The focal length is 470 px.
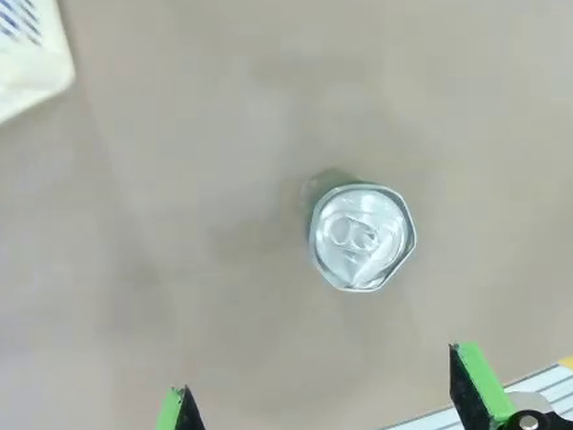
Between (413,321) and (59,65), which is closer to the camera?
(59,65)

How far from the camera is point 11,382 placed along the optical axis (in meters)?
0.392

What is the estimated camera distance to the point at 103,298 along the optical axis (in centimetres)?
37.1

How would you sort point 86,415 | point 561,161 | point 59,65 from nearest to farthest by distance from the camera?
point 59,65 → point 561,161 → point 86,415

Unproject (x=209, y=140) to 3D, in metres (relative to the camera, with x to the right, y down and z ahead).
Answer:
(-0.057, -0.055, 0.344)

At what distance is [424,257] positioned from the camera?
36.6 centimetres

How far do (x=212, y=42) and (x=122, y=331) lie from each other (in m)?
0.247

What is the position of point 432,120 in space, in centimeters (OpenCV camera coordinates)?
(11.0, -7.2, 34.1)

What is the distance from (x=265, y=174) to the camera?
13.79 inches

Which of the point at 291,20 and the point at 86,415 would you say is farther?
the point at 86,415

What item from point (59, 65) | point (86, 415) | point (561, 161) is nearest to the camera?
point (59, 65)

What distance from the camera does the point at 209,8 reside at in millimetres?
322

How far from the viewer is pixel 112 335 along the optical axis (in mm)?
379

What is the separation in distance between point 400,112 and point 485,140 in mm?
73

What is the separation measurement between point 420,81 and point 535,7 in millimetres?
123

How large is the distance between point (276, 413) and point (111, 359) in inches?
6.11

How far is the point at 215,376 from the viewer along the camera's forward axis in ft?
1.273

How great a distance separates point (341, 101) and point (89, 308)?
0.266 meters

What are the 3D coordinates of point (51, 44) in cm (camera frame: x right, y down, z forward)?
(-17.3, -12.5, 30.1)

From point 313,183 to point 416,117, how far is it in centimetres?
9.3

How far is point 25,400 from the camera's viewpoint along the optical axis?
1.299ft

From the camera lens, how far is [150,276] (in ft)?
1.205
